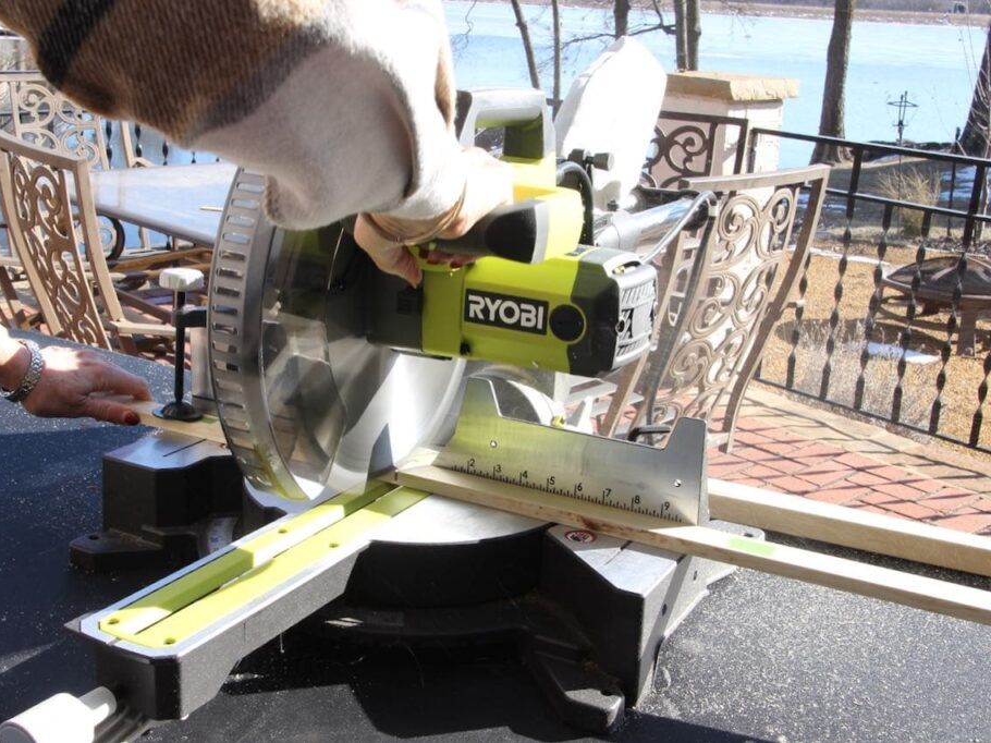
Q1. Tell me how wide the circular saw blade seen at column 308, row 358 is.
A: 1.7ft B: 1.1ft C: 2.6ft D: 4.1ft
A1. B

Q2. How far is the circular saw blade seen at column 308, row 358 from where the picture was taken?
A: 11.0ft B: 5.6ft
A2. B

